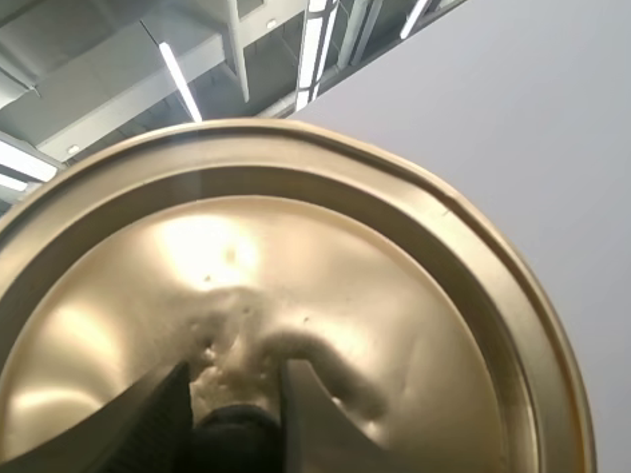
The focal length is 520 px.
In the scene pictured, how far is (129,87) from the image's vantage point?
9.475 feet

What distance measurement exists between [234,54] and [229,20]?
0.323m

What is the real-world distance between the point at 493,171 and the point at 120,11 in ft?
7.774

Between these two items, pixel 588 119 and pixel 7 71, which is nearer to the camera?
pixel 588 119

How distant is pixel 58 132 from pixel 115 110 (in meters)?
0.352

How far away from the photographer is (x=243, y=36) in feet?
10.197

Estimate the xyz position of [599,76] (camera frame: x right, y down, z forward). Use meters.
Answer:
(0.243, -0.137, 0.460)

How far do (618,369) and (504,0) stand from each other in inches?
13.00

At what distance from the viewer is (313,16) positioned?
204.8cm

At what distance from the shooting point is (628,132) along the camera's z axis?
447 mm

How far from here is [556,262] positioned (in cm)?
42.1

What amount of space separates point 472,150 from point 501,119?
0.038 metres

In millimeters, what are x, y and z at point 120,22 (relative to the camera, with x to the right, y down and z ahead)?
(-906, -999, 2403)

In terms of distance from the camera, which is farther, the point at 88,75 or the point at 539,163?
the point at 88,75

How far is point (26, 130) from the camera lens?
9.091 ft

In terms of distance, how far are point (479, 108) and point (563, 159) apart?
0.082 m

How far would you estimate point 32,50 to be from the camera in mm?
2255

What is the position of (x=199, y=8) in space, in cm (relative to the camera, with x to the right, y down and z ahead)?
(-58.7, -115.3, 263.7)

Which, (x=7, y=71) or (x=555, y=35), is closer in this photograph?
(x=555, y=35)

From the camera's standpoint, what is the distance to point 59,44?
91.31 inches

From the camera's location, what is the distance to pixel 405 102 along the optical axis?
1.526 ft
